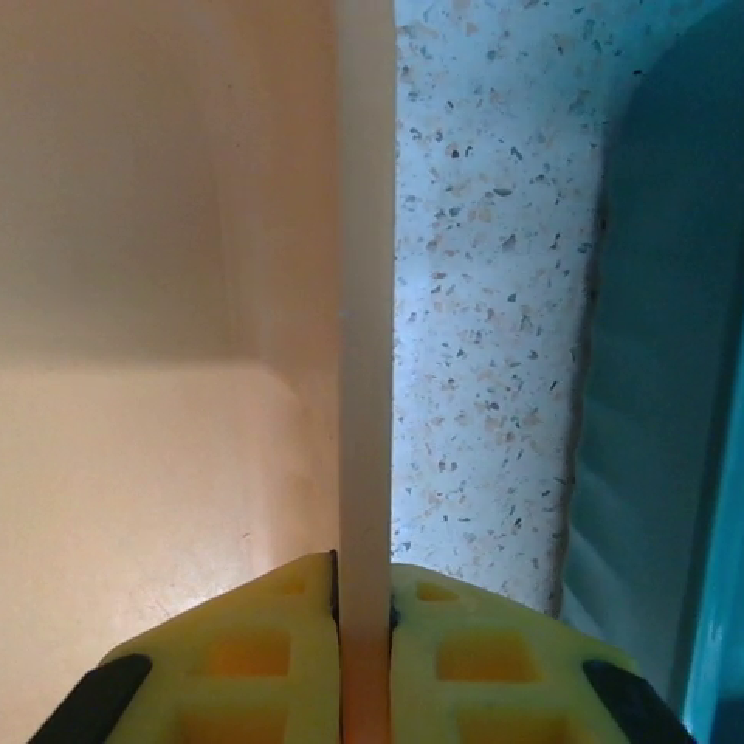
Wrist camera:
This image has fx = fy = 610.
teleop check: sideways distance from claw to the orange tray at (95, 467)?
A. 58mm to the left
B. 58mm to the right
A.
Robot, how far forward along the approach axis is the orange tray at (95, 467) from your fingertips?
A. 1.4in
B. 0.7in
A.
